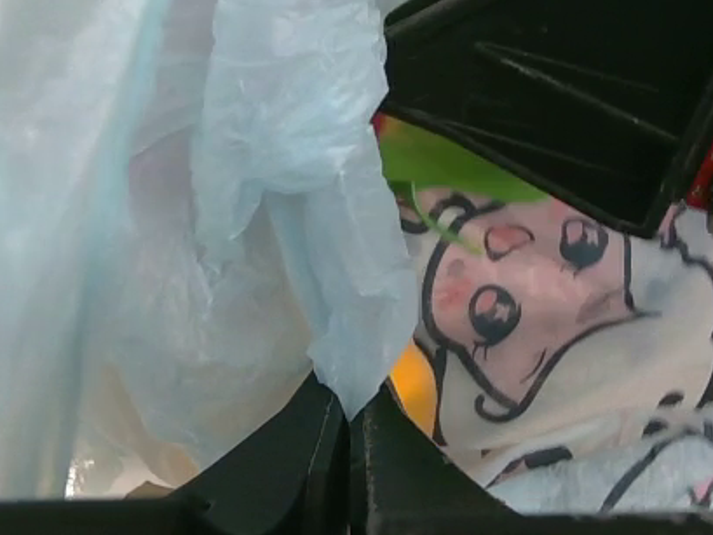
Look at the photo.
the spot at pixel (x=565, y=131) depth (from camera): 14.8 centimetres
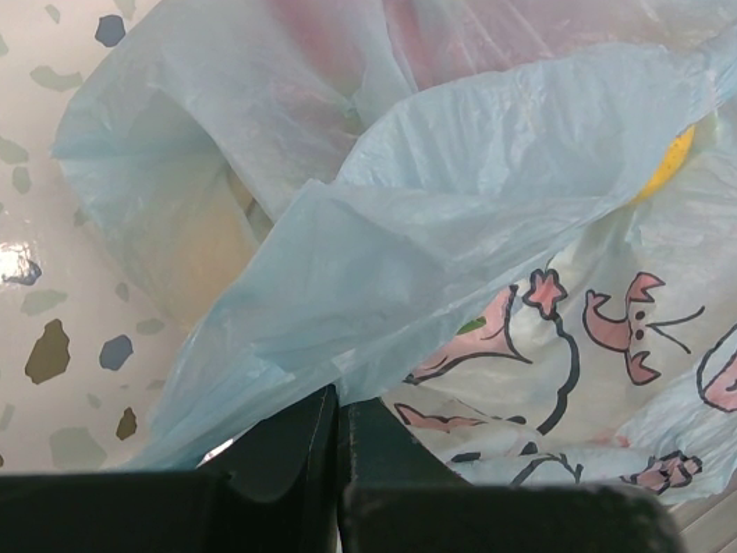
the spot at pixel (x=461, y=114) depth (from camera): 14.4 centimetres
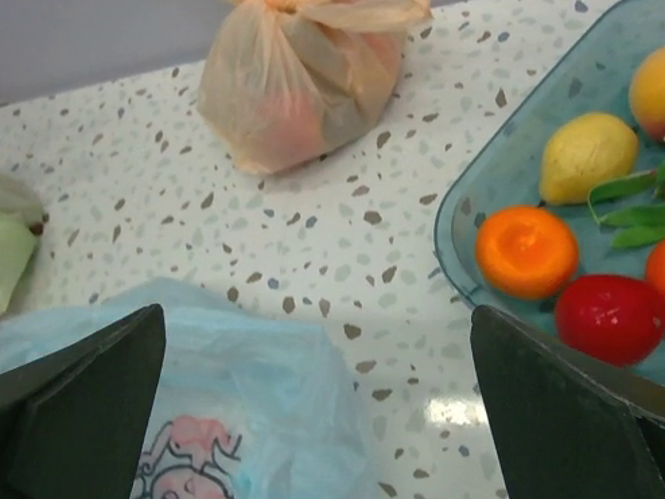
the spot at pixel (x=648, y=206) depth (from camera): 44.9 centimetres
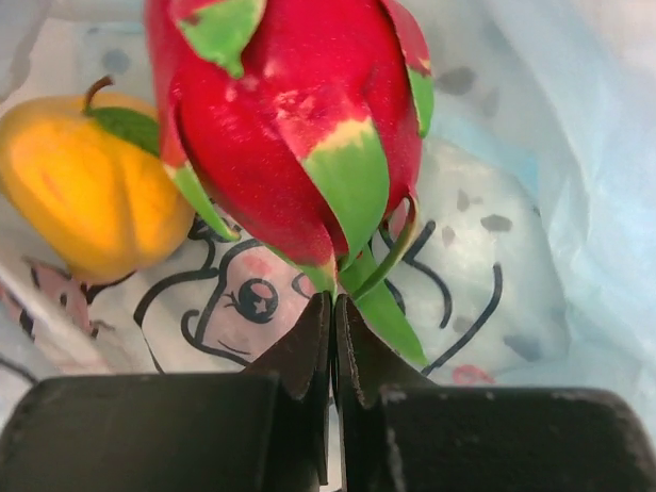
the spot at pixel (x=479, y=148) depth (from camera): 19.0 centimetres
